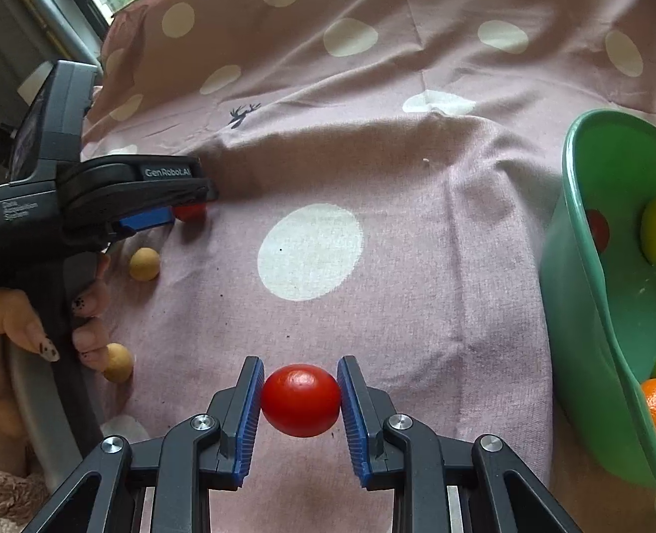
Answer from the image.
The Euclidean distance from the pink polka-dot cloth at pixel (403,253) to the spot at (376,217) measures thirty-four millimetres.
Looking through the camera, the spot at (469,415) is about one hundred eight millimetres away.
Looking at the pink polka-dot cloth at pixel (403,253) and the spot at (273,78), the camera sits closer to the pink polka-dot cloth at pixel (403,253).
The Euclidean distance from the red cherry tomato at pixel (300,400) to the spot at (458,425) measures sixty-nine millimetres.
